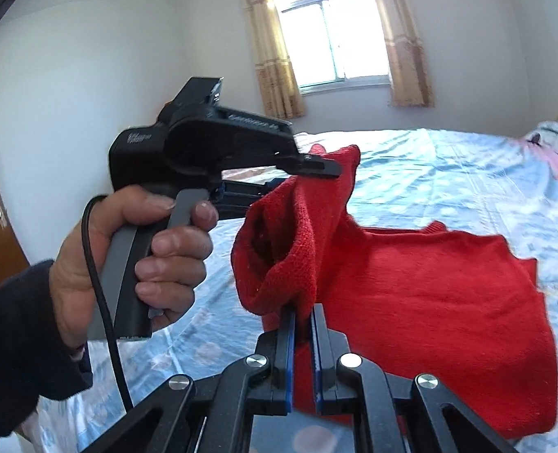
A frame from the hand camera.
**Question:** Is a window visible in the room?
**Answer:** Yes, it is.

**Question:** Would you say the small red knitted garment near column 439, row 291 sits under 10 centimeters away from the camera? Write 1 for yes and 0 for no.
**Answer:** 0

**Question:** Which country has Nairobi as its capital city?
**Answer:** Kenya

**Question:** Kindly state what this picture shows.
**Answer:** The picture shows a hand holding a black device beside a red garment on a bed with a light blue patterned sheet.

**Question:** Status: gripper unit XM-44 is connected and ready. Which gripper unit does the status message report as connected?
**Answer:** XM-44

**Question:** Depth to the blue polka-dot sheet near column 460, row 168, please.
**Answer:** Approximately 48.0 centimeters.

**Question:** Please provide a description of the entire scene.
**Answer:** A red garment lies on a bed covered with a light blue patterned sheet, and part of it is bunched up near the dark jaws of a gripper. On the left, a person's hand holds a black device with a cable. Behind the bed are pale walls and a bright window with patterned curtains.

